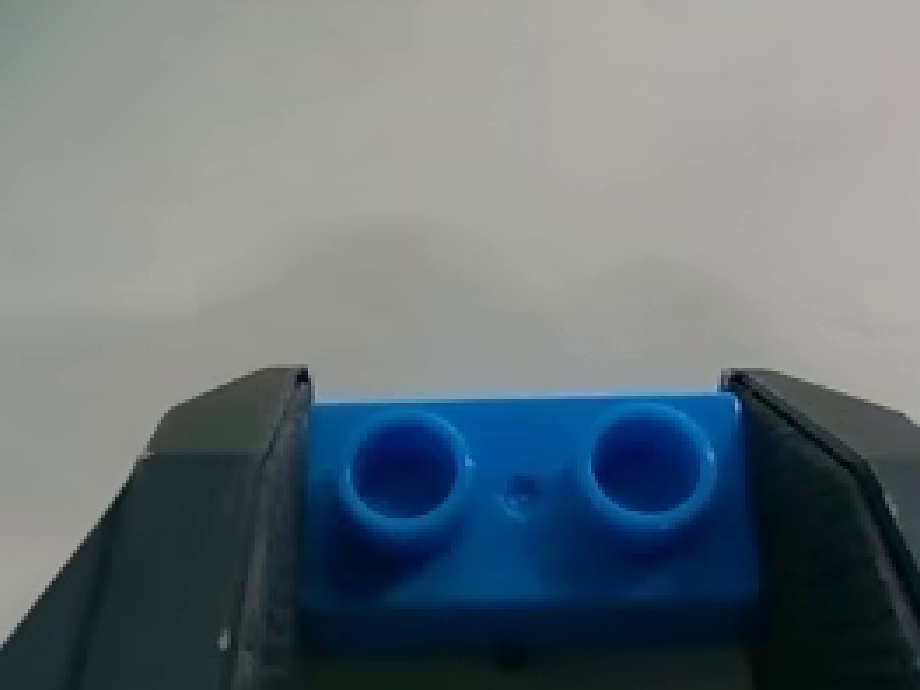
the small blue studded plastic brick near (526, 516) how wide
0.017 m
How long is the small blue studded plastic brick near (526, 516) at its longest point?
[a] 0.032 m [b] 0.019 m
a
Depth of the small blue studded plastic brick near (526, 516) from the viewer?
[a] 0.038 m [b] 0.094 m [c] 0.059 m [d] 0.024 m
b
